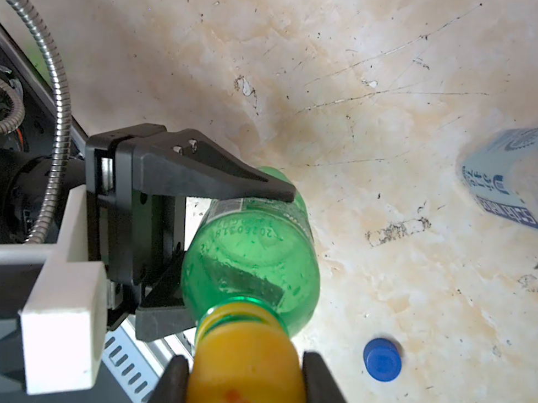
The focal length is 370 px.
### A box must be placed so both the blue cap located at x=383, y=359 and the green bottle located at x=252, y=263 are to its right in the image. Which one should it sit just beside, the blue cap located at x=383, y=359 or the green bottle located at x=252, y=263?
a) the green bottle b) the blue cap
a

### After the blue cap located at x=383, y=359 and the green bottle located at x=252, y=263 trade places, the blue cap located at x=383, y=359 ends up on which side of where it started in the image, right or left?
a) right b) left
b

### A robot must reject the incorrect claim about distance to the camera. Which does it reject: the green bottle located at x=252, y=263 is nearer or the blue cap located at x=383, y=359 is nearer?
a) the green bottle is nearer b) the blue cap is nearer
b

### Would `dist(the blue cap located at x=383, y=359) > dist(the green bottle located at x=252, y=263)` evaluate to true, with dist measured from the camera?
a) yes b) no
a

